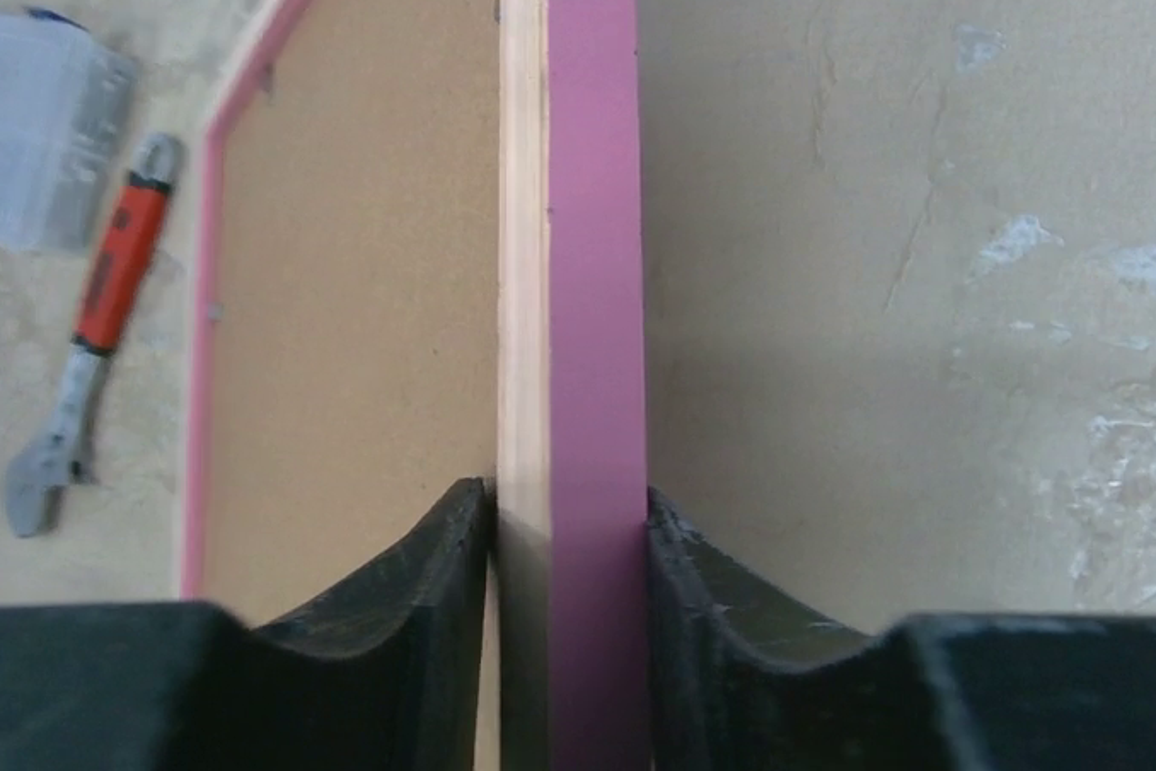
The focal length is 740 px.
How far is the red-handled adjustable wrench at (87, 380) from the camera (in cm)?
44.2
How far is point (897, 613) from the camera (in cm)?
24.5
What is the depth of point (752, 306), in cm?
27.6
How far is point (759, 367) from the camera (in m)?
0.273
